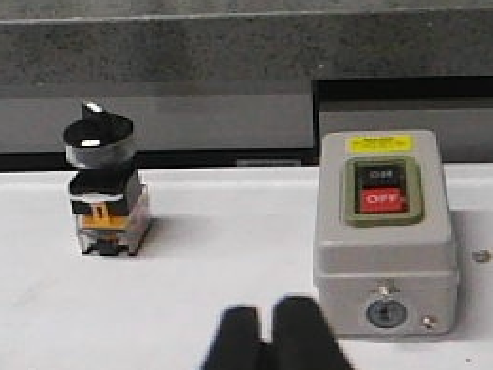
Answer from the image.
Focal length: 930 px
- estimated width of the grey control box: 5.6 centimetres
